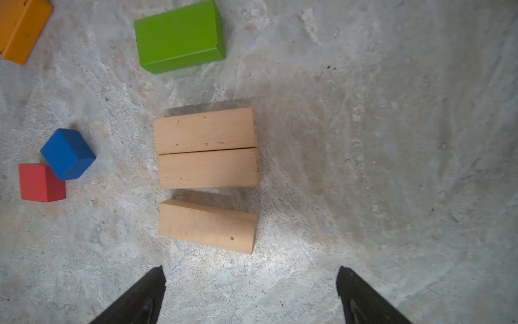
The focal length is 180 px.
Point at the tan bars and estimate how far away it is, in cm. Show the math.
Pixel: (205, 168)
Opposite edges: (158, 173), (258, 166)
Span in pixels = sqrt((258 - 158)^2 + (173 - 166)^2) = 100 px
Real span ≈ 7.6 cm
Depth = focal length * real span / span in pixels = 180 * 7.6 / 100 = 13.7 cm
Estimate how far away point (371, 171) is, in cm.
12.4
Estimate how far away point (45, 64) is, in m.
0.163
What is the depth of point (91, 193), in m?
0.168
